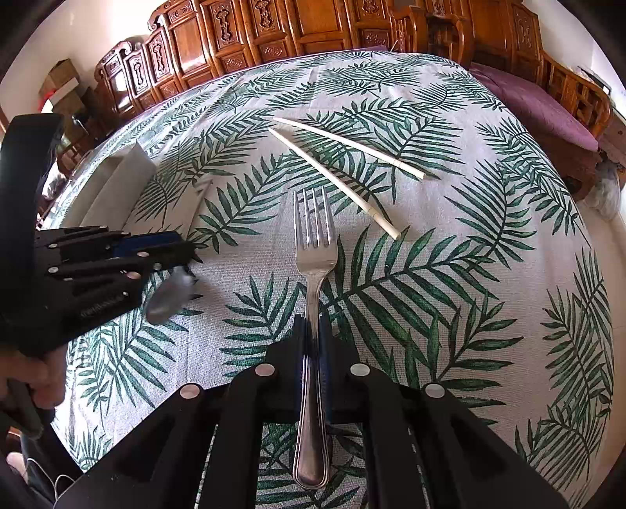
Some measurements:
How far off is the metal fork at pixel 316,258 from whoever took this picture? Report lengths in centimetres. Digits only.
14.5
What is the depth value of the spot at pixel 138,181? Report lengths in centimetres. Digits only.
23.8
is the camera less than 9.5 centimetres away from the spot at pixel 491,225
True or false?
False.
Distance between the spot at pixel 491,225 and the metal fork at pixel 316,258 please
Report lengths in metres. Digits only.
0.127
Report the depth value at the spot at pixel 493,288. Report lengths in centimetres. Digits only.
11.7
